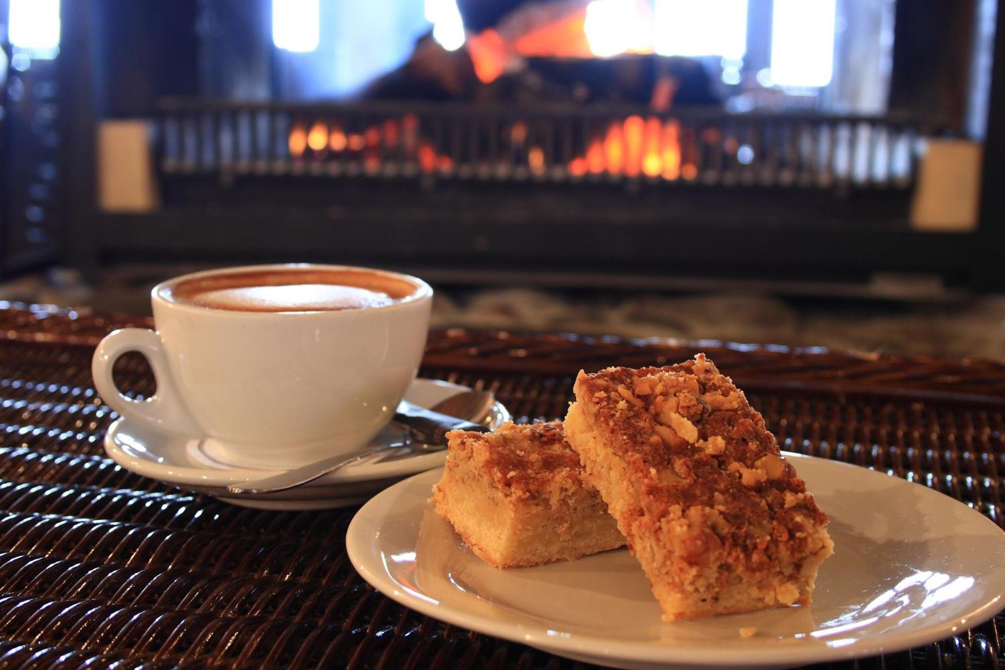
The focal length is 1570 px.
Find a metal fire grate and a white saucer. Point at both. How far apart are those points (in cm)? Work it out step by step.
Metal fire grate: pixel (534, 143), depth ~ 153.3 cm
White saucer: pixel (312, 494), depth ~ 53.8 cm
Difference in the image plane ~ 26.0 cm
Depth difference = 153.3 - 53.8 = 99.5 cm
Total distance = sqrt(difference in the image plane**2 + depth difference**2) = sqrt(26.0**2 + 99.5**2) = 102.8 cm
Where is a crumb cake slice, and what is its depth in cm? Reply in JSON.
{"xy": [697, 489], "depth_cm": 46.4}
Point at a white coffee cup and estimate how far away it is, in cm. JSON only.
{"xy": [272, 373], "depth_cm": 55.6}
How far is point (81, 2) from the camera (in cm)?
151.3
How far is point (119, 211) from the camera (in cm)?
156.8
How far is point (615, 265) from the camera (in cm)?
155.1
